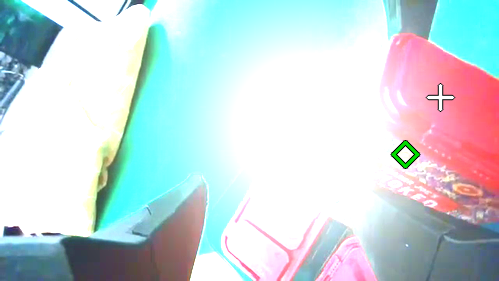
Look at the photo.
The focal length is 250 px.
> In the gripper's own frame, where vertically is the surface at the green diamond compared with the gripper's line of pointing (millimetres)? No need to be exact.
up: 24 mm
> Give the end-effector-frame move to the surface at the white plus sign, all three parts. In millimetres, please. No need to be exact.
right: 49 mm / up: 42 mm / back: 19 mm
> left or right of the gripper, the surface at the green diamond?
right
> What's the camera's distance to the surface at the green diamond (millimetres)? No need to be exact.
81 mm
